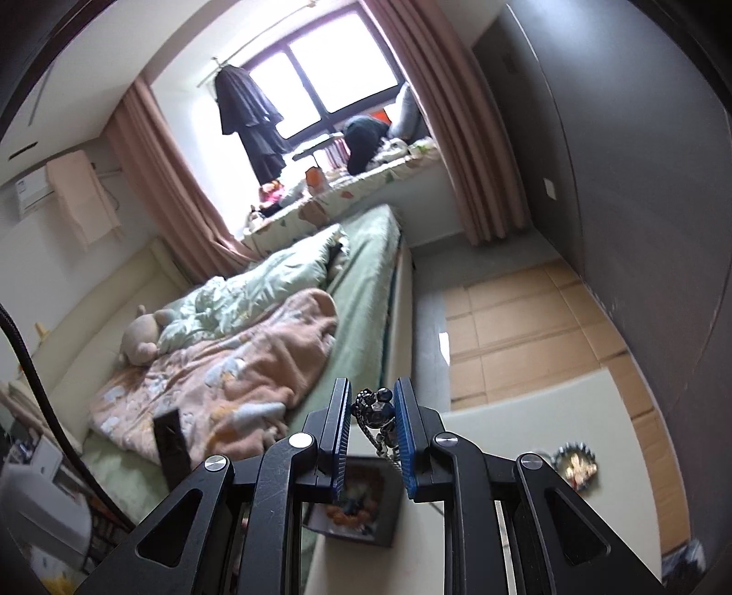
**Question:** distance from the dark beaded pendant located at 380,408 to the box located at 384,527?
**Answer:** 245 millimeters.

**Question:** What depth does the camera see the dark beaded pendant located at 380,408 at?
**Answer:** 127 millimeters.

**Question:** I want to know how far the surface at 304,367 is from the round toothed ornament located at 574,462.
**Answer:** 533 millimeters.

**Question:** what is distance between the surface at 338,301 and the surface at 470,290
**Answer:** 774 millimeters.

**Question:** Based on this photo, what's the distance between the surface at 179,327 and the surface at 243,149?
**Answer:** 1909 millimeters.

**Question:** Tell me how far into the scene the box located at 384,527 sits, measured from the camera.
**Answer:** 262 millimeters.

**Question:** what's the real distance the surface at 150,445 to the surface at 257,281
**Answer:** 732 millimeters.

